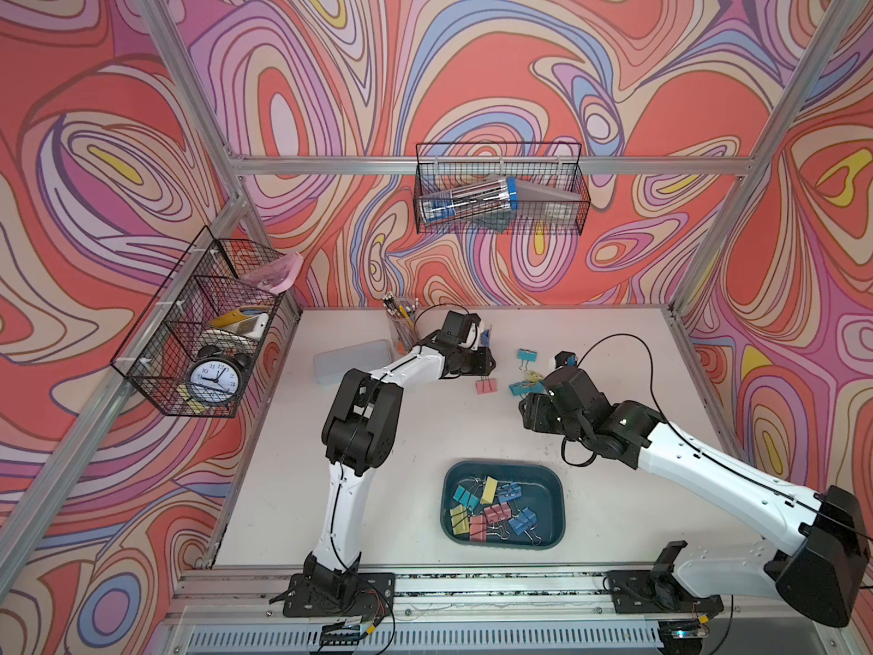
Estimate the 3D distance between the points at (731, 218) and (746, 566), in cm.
83.9
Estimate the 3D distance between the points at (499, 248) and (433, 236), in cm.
18.4
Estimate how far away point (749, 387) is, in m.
0.95
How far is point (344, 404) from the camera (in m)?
0.59
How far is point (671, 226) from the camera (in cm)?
106.2
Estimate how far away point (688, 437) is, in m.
0.51
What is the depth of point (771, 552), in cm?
49.4
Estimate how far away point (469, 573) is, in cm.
78.0
